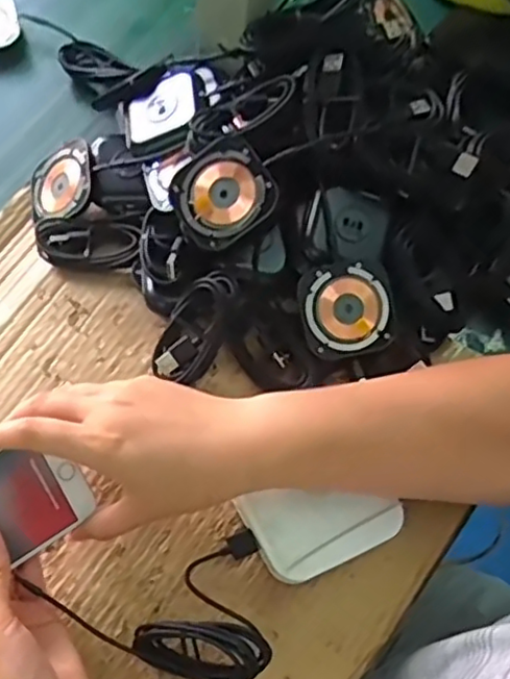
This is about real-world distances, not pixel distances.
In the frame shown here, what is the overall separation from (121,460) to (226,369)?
0.465 ft

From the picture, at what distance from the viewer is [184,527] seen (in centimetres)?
41.1

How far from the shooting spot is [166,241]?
0.469 meters

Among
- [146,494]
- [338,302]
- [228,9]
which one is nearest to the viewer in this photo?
[146,494]

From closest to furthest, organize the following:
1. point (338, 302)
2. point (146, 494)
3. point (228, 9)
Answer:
point (146, 494)
point (338, 302)
point (228, 9)

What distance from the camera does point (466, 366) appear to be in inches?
16.51

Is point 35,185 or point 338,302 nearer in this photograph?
point 338,302

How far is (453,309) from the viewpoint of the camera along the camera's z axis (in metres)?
0.479

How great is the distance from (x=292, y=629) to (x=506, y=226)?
0.311 metres

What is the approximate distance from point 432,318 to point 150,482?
0.230m

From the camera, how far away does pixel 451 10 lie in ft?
2.097

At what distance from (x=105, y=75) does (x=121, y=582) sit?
1.345 ft

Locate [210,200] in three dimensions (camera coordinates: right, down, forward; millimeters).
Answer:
(-32, -85, 454)

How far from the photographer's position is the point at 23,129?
572 millimetres

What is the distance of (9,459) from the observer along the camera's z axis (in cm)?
35.0

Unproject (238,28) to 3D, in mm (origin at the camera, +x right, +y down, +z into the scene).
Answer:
(-16, -205, 514)

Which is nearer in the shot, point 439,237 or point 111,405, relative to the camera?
point 111,405

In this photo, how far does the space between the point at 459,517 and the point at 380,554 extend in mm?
53

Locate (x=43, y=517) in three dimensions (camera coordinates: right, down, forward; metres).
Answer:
(-0.122, 0.102, 0.359)

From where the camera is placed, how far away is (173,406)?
1.194 feet

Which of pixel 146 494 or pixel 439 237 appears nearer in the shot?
pixel 146 494

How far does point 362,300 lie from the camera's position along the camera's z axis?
18.06 inches

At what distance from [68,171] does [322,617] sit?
1.204 ft
